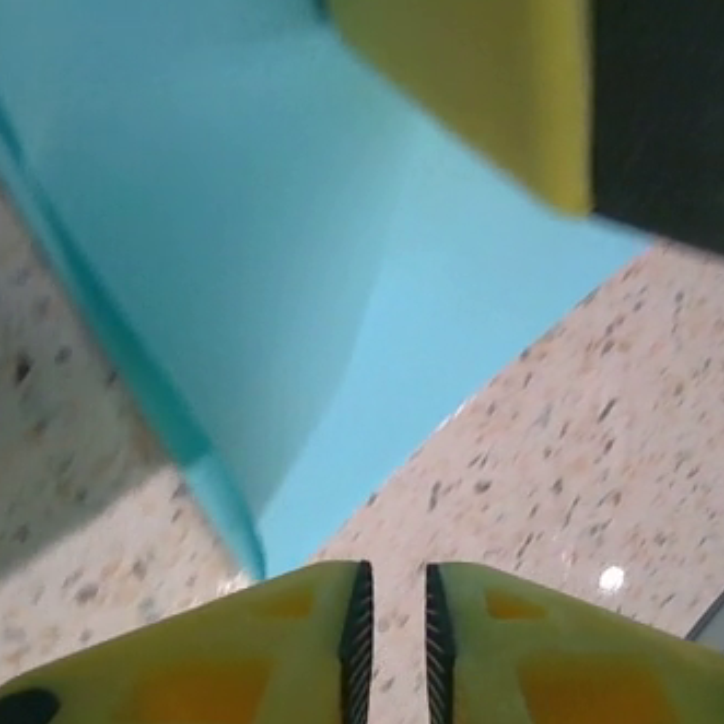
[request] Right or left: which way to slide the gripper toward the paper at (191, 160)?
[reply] left
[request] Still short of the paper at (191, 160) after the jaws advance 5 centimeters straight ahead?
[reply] no
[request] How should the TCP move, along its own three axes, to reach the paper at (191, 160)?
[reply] 2.4 centimeters left, 4.2 centimeters up, 2.4 centimeters forward
